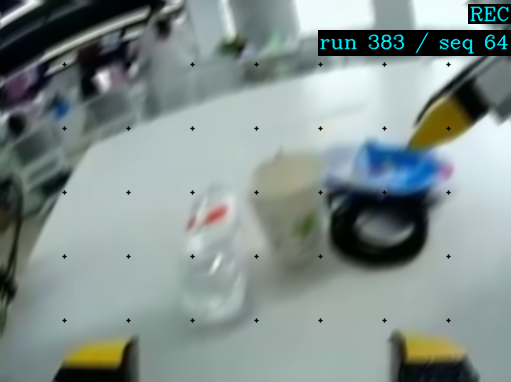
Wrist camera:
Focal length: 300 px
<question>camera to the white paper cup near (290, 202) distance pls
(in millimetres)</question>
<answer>227 millimeters</answer>
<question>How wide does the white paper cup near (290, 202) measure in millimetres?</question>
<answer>57 millimeters</answer>
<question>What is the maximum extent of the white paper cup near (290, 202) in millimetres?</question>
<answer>101 millimeters</answer>
